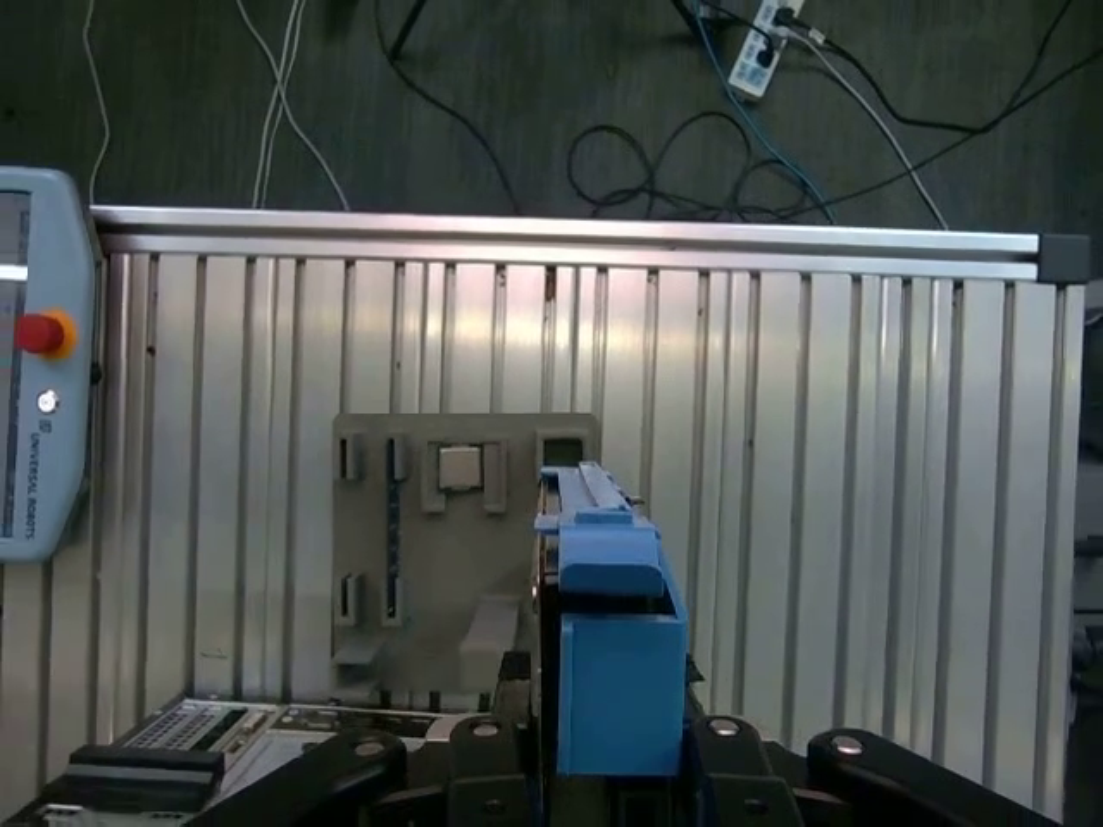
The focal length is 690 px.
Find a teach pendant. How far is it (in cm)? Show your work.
Position in the image: (37, 395)
Endpoints: (50, 169), (50, 555)
Size in the image = 555 − 169 = 386 px
Real size ≈ 29.1 cm
Distance = focal length × real size ÷ size in the image = 690 × 29.1 ÷ 386 = 52.0 cm
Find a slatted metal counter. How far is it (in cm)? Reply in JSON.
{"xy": [862, 517], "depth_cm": 53.4}
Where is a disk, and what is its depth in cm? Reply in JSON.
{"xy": [607, 638], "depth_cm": 11.4}
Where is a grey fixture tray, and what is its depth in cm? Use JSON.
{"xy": [440, 552], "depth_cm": 53.3}
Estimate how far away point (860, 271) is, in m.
0.533
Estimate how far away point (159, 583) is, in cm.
54.6
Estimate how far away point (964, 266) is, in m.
0.530
